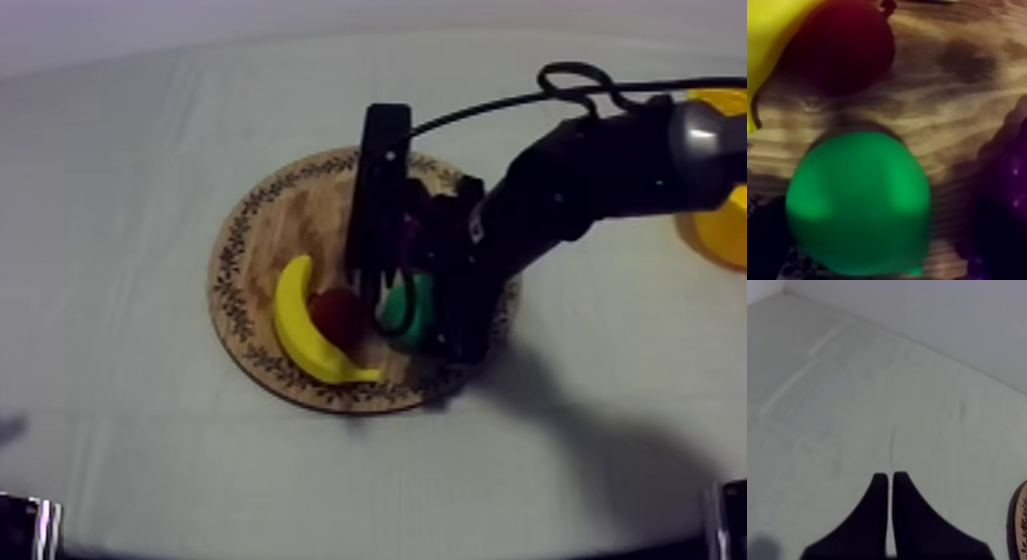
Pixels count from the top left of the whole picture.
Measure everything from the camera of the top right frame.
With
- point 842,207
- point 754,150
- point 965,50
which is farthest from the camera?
point 965,50

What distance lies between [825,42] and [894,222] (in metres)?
0.077

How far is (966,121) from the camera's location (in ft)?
0.540

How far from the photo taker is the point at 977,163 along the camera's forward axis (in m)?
0.166

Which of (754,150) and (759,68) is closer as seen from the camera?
(759,68)

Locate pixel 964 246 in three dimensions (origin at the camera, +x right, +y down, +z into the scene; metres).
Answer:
(0.046, 0.064, 0.161)

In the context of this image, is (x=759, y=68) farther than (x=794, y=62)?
No

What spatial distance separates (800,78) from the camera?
147 millimetres

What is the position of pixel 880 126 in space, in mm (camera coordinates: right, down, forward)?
(-3, -7, 157)

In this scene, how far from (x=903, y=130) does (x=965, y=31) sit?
0.071 m

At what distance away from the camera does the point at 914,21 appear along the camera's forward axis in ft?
0.516

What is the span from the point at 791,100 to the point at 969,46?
108 mm

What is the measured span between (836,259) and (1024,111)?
14.1cm

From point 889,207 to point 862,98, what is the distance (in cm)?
7.0

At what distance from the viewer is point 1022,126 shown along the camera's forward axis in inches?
5.68

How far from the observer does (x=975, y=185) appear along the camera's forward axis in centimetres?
16.6

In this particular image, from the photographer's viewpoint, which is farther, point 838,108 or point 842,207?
point 838,108

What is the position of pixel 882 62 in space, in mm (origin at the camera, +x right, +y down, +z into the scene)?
(-2, -33, 123)

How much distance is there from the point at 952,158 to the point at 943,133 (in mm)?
16

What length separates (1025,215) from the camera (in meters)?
0.125

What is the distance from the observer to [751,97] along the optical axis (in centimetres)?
12.6

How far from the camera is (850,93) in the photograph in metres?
0.135

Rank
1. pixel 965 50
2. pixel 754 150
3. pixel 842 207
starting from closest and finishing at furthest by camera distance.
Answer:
pixel 842 207 → pixel 754 150 → pixel 965 50
